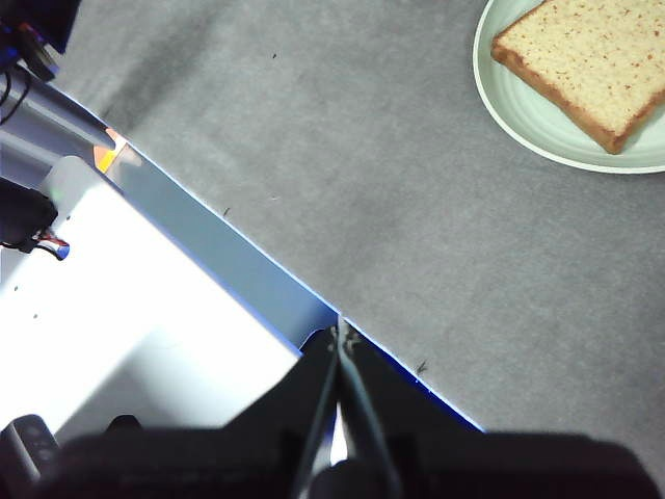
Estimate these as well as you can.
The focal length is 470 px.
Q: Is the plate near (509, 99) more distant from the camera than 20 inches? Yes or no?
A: no
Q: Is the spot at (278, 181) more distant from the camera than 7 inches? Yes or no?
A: yes
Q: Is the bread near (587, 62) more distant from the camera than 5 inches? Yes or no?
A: yes
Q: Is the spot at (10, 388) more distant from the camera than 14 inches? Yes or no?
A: yes
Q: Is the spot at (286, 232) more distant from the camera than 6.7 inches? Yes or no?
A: yes
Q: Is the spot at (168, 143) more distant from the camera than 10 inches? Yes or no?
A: yes
